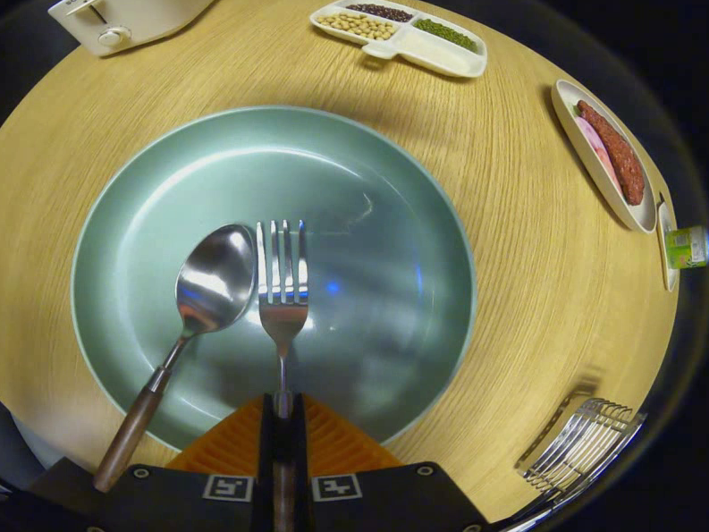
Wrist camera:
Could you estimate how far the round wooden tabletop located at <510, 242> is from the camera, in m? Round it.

0.18 m.

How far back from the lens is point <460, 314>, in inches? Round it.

6 in.

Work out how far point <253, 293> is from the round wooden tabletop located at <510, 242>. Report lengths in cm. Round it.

17 cm.

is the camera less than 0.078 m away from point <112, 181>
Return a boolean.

False

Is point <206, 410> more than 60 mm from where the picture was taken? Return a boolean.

True

